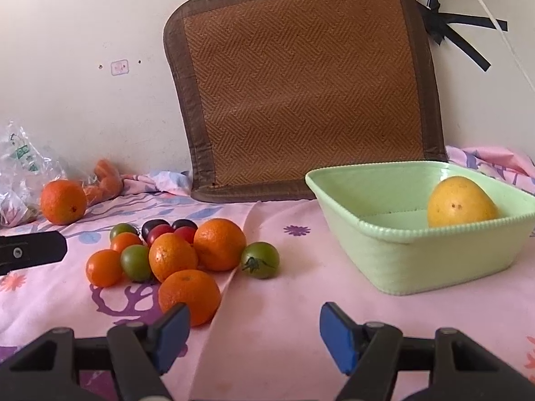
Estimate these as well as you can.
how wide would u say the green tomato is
approx. 2.8 centimetres
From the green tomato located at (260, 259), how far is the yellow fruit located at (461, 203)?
approx. 15.0 centimetres
